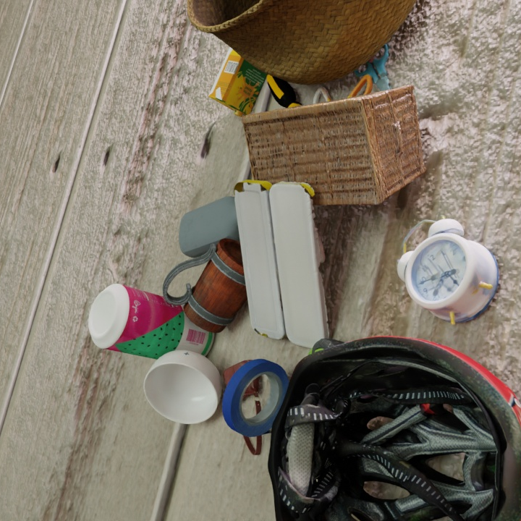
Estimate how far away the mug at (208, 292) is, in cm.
91.0
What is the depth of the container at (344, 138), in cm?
78.7
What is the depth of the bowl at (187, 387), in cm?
90.9
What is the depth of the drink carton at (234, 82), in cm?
103.8
